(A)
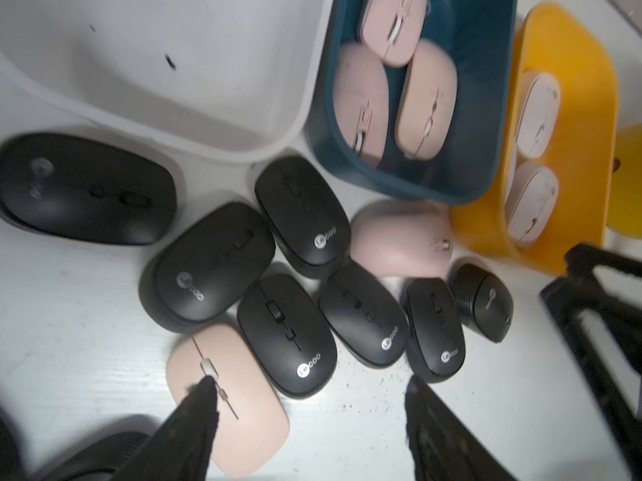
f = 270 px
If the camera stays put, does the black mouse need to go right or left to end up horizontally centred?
right
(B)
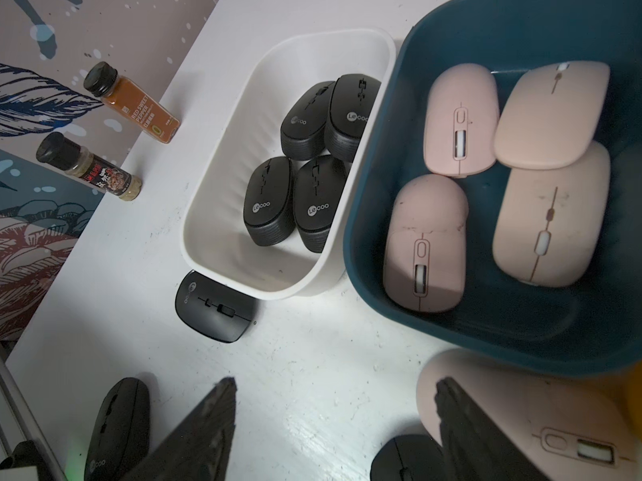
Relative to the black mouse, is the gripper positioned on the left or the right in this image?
right
